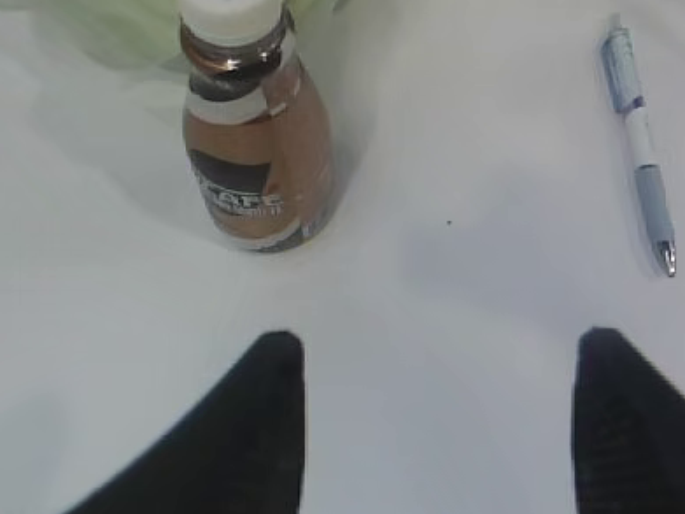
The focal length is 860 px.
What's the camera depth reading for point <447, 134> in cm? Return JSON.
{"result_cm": 42.5}
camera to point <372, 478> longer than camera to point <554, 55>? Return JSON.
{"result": false}
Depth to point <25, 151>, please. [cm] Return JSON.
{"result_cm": 42.5}
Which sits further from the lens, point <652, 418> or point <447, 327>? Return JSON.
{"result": "point <447, 327>"}
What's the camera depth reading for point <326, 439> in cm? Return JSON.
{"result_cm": 37.1}
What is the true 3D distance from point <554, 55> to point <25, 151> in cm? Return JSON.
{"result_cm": 26.8}
